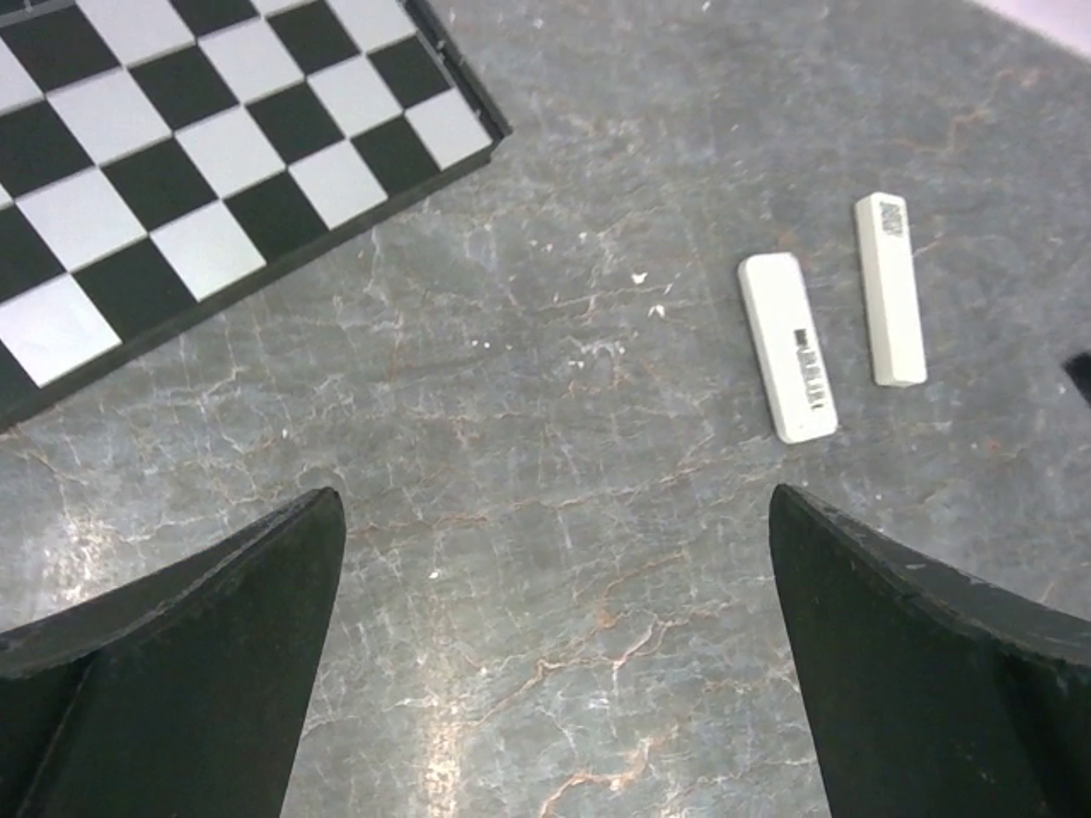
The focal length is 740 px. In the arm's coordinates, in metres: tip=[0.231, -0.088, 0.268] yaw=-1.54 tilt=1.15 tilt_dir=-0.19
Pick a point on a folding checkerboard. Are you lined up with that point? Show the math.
Folding checkerboard: at (108, 157)
Spot straight below the gripper: (343, 546)
Offset right in the picture ~ -0.117 m
Offset up in the picture ~ 0.166 m
Picture right, in the arm's axes = (cos(yaw), sin(yaw)) = (cos(-1.54), sin(-1.54)) = (0.031, -1.000)
Picture up, in the arm's axes = (-sin(yaw), cos(yaw)) = (1.000, 0.031)
Move = offset right * picture right + offset up * picture up = -0.117 * (0.031, -1.000) + 0.166 * (1.000, 0.031) = (0.162, 0.122) m
New position = tip + move = (0.231, -0.088) + (0.162, 0.122) = (0.393, 0.034) m
Distance to move = sqrt(0.162**2 + 0.122**2) = 0.203 m
Lined up (within 0.02 m)? 0.203 >= 0.02, so no
